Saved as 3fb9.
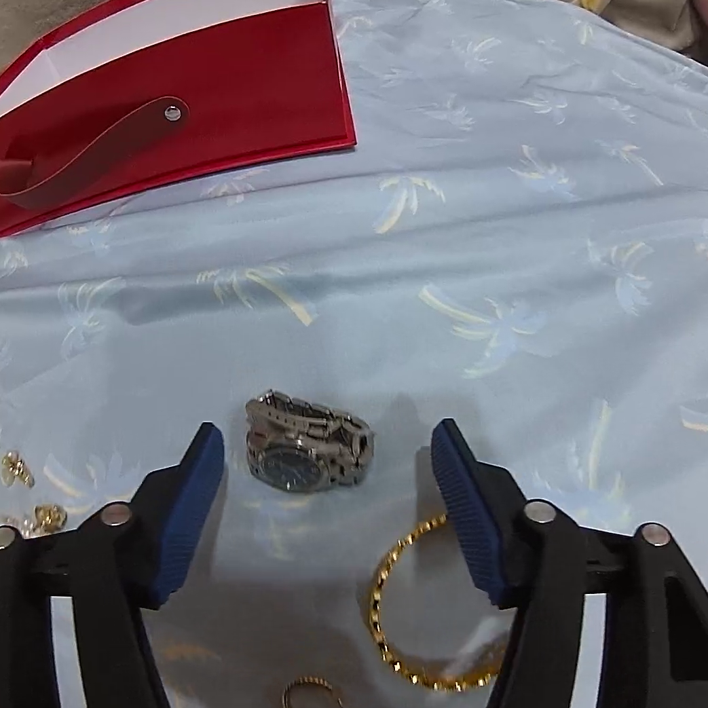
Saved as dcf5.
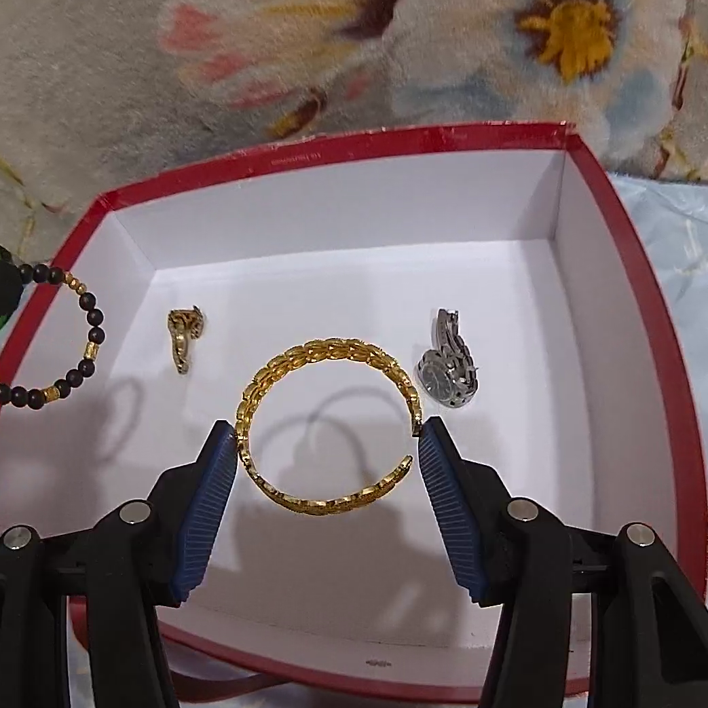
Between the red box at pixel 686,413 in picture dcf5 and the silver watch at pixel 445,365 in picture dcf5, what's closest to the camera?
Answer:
The red box
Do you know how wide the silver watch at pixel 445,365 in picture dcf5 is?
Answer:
Around 30 mm
